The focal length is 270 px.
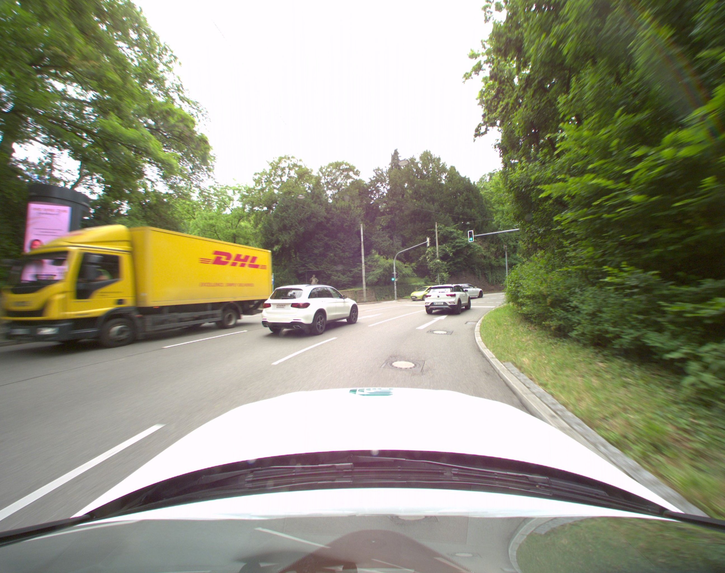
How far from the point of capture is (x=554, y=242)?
7503 mm

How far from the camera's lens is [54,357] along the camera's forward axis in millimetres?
5881

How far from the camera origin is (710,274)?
388 cm

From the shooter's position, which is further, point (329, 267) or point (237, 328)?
point (329, 267)

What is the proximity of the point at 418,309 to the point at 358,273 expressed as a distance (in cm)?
1923

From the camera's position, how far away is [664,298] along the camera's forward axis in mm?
3381

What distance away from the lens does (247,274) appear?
11201mm

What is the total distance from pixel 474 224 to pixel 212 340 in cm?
3829

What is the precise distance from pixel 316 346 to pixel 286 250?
101ft

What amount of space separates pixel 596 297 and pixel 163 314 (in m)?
10.7

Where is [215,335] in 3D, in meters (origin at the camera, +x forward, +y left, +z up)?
(8.69, 4.86, -1.61)

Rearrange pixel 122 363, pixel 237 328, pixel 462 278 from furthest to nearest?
1. pixel 462 278
2. pixel 237 328
3. pixel 122 363

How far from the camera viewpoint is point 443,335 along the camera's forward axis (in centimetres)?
842

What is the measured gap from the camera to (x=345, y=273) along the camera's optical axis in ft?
117

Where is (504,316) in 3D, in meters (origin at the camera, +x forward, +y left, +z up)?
(9.83, -4.97, -1.13)

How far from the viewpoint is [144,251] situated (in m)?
7.78

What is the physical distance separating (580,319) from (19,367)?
10578mm

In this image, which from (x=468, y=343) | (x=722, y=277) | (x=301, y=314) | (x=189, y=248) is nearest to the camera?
(x=722, y=277)

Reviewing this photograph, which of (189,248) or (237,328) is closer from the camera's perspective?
(189,248)

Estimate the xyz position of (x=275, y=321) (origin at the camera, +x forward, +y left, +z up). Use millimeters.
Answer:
(7895, 2680, -1038)

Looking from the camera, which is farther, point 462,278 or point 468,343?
point 462,278

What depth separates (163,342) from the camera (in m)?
7.69

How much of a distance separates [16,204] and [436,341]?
77.2 ft
